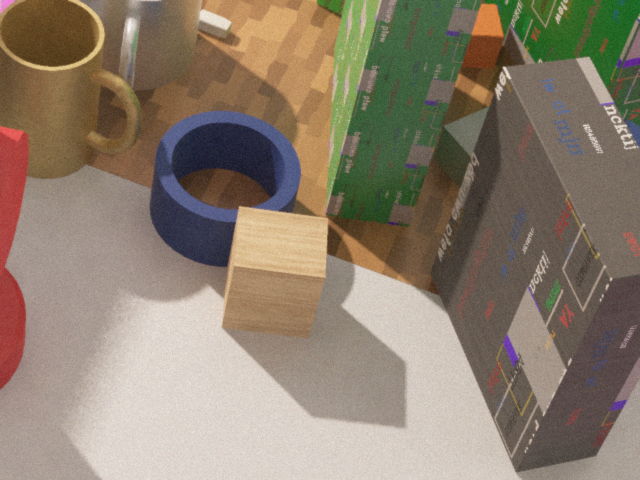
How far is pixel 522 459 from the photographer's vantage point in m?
1.018

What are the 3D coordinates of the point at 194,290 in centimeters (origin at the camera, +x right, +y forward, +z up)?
(-8.2, 108.0, -3.3)

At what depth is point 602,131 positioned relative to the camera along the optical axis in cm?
94.3

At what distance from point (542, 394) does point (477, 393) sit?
0.307 ft

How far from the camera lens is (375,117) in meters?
1.058

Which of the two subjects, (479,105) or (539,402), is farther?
(479,105)

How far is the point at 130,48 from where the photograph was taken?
1.108 m

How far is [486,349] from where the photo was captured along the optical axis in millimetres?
1047

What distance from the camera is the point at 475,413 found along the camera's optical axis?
1055 millimetres

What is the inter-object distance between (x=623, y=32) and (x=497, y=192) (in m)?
0.193

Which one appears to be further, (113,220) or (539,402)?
(113,220)

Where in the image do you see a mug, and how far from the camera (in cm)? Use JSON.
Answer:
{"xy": [61, 91], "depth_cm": 105.3}

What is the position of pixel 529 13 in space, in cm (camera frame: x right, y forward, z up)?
(15.6, 122.5, 16.9)

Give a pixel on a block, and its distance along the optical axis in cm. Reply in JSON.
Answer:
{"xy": [275, 272], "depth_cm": 101.7}

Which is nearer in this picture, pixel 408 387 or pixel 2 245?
pixel 2 245

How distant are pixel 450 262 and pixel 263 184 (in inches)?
5.83

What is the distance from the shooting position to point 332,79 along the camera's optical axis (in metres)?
1.220

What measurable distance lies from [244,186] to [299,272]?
0.141 metres

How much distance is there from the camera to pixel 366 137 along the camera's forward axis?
3.520ft
